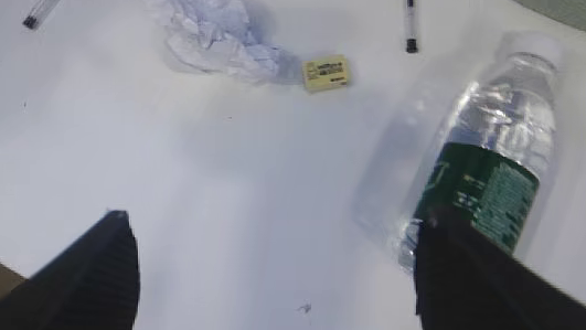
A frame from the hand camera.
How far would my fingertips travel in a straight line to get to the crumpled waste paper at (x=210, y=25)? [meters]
0.260 meters
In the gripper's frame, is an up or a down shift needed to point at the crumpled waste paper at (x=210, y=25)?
Down
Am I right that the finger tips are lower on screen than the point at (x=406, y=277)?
No
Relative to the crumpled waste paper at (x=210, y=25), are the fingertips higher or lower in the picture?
Lower
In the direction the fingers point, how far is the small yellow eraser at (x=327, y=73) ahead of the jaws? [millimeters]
269 millimeters
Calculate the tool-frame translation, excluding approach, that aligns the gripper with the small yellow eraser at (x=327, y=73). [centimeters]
Right 4.4 centimeters; down 6.4 centimeters
